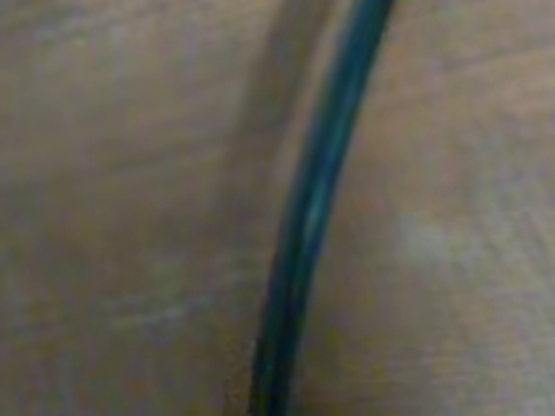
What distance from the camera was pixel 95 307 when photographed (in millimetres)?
111

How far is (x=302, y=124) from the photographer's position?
105mm

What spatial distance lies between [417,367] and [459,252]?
0.015 metres

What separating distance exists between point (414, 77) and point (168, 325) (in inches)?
1.72

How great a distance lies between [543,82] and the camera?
99 millimetres

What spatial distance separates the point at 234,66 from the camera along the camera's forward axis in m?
0.107

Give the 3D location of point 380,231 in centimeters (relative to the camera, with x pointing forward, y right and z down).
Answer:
(10.3, 1.2, 0.3)

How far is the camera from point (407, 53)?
0.103 meters

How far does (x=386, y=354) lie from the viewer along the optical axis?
103mm

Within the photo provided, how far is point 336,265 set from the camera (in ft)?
0.342

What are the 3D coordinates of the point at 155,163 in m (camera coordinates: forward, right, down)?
(0.109, -0.016, -0.006)

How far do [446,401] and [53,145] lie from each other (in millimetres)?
60

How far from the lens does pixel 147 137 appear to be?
0.110 meters

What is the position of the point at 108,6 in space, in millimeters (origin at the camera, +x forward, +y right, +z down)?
(111, -22, -27)

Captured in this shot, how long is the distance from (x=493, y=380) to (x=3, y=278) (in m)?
0.064

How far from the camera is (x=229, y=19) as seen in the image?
108mm

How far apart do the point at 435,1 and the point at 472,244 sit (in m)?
0.030
